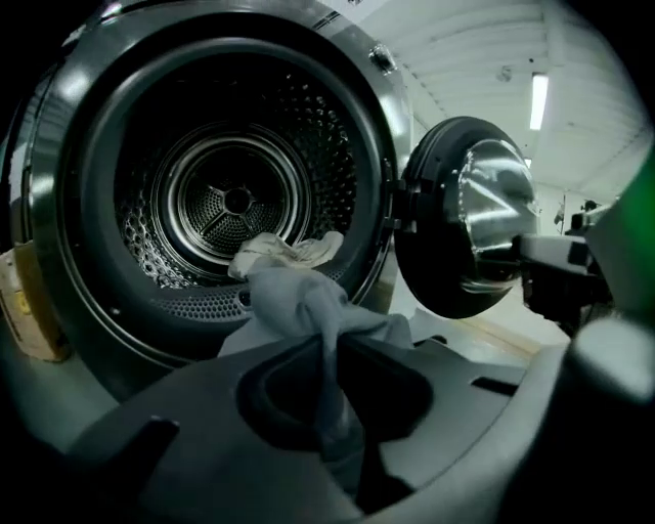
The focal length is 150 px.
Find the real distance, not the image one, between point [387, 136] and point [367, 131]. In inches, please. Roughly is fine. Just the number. 2
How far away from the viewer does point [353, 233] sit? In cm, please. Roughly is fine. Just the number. 30
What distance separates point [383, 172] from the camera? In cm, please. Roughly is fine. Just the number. 24
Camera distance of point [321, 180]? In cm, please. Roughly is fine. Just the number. 54
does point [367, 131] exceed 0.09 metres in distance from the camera yes
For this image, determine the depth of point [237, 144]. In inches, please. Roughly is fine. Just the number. 17
